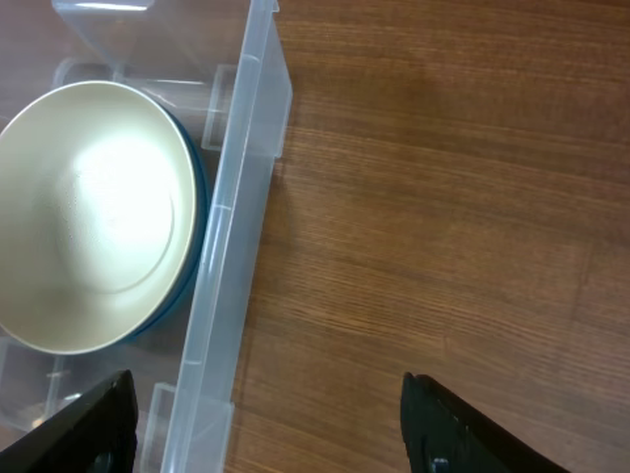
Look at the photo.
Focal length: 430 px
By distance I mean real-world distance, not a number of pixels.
(1) How far would I have to move to get from pixel [551, 413] to pixel [324, 174] in a straight line?
Solution: roughly 23.3 centimeters
(2) Find the distance between pixel [121, 404] and pixel [507, 171].
Solution: roughly 31.1 centimeters
(3) distance from camera to pixel [121, 404]?
Solution: roughly 8.1 centimeters
(4) Could you estimate how far pixel [143, 264] is from the camera?
Solution: roughly 32.5 centimeters
(5) Pixel [324, 174] is how far from the camera?
Solution: roughly 34.6 centimeters
